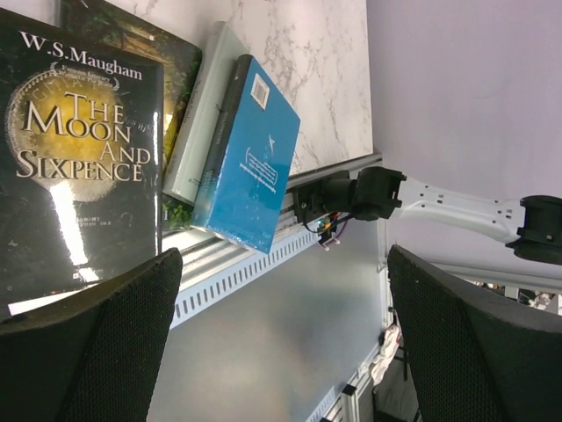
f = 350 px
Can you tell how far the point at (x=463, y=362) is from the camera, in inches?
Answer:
3.4 in or so.
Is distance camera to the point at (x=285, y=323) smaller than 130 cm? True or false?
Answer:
true
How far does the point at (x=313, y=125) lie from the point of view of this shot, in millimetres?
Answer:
Approximately 634 mm.
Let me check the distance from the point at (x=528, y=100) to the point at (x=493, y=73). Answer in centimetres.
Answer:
Around 8.7 cm, point to point.
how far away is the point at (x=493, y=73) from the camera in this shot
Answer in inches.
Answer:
I'd estimate 27.9 in.
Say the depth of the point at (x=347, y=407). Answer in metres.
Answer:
0.785 m or so.
